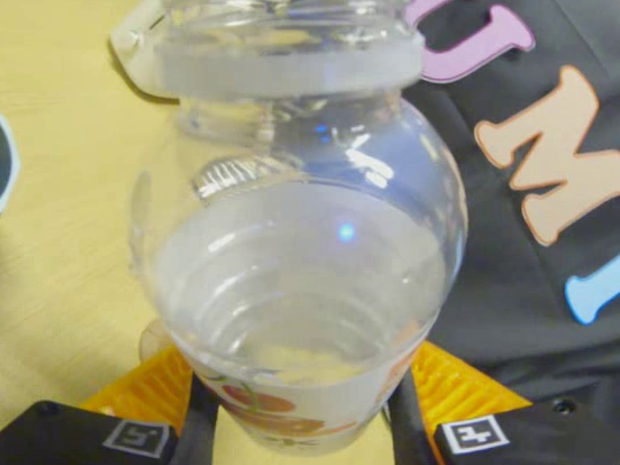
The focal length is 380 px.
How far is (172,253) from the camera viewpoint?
0.065 metres

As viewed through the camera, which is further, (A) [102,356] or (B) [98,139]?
(B) [98,139]

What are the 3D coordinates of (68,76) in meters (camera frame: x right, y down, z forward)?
(-0.290, -0.201, 0.343)

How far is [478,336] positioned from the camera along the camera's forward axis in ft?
2.740

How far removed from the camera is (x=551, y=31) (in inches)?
23.93

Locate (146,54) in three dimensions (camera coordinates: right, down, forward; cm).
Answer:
(-19.5, -23.4, 36.6)

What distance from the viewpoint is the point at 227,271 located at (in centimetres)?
6.4

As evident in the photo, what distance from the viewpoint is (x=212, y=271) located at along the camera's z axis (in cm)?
6.4

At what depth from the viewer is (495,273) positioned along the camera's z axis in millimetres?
790

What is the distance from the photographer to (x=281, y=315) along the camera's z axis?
0.215 ft

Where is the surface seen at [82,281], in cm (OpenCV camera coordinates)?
(-18.2, 5.1, 26.3)

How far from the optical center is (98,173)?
0.328 m

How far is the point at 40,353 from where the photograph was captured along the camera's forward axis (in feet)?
0.665

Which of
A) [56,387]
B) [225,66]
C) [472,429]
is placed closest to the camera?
[225,66]

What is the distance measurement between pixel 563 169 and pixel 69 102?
904 mm

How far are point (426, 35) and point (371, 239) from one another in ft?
2.775

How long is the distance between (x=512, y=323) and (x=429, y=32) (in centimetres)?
80.5

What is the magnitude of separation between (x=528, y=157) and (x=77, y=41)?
34.16 inches

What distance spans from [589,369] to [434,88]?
0.956 meters

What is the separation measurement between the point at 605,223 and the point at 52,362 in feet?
3.284

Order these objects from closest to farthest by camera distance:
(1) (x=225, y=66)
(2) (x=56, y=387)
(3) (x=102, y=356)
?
(1) (x=225, y=66), (2) (x=56, y=387), (3) (x=102, y=356)

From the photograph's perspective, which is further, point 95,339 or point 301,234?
point 95,339

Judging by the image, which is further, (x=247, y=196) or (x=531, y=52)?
(x=531, y=52)
